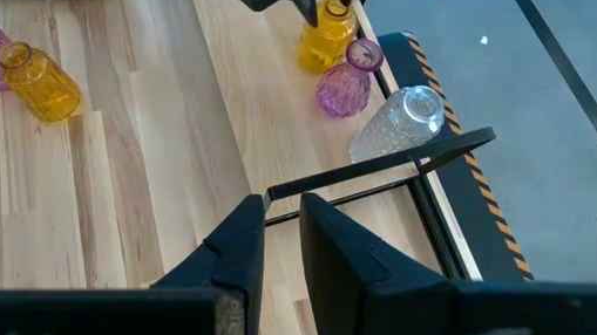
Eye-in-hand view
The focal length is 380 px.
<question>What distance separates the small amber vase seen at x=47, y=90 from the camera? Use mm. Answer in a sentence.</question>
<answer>The z-distance from the camera to the small amber vase seen at x=47, y=90 is 447 mm.</answer>
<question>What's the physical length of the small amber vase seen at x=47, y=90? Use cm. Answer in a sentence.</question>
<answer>The physical length of the small amber vase seen at x=47, y=90 comes to roughly 11 cm.</answer>
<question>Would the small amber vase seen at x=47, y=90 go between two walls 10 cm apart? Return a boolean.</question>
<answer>true</answer>
